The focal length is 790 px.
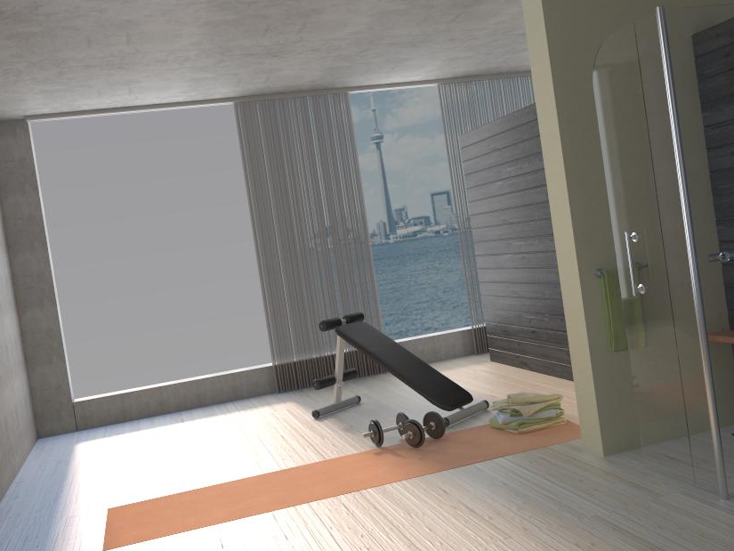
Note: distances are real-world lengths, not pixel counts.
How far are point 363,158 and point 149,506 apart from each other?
33714mm

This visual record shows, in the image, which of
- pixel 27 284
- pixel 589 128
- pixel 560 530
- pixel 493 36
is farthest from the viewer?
pixel 27 284

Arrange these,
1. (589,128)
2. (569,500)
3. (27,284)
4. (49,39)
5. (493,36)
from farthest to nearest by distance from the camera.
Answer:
1. (27,284)
2. (493,36)
3. (49,39)
4. (589,128)
5. (569,500)

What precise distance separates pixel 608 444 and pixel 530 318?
2.48m

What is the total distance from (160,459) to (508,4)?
156 inches

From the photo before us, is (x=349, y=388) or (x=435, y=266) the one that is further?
(x=435, y=266)

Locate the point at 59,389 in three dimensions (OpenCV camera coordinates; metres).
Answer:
(-2.69, 1.00, 6.90)

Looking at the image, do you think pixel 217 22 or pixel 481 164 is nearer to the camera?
pixel 217 22

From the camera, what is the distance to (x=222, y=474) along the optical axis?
488 centimetres

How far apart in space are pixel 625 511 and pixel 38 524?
311 cm

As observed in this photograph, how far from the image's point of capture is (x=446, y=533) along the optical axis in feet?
11.2

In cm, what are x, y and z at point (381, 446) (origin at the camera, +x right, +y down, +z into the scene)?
(9, 108, 498)

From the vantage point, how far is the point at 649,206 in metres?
3.50

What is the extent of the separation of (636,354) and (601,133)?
1.07m

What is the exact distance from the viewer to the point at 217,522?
156 inches

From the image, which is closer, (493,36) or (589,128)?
(589,128)

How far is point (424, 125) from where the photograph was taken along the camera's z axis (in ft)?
120

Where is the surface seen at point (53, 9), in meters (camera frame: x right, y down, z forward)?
(-1.68, -1.43, 4.22)

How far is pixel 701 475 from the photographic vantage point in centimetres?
344

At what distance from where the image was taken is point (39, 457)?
610cm

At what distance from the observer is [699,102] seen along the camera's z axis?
10.8 ft

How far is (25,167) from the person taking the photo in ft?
22.4

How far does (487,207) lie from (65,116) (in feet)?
12.4
